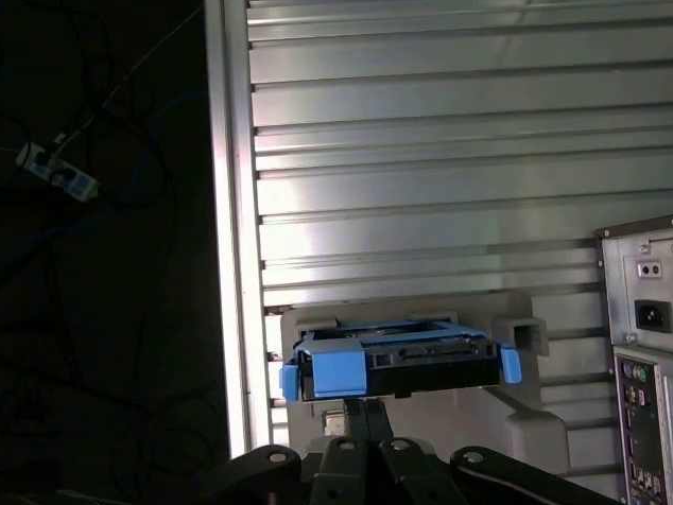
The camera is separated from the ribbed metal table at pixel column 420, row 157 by 37.6 centimetres.
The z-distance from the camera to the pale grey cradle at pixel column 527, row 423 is 22.1 centimetres.
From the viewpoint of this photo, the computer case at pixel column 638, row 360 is 32.7 centimetres away.
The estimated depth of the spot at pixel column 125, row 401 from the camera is 115.4 centimetres.
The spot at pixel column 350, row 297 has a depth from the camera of 36.7 centimetres.
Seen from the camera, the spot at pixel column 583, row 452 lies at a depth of 36.1 centimetres.
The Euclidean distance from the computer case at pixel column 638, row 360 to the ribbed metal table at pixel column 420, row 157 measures 24.1 centimetres.
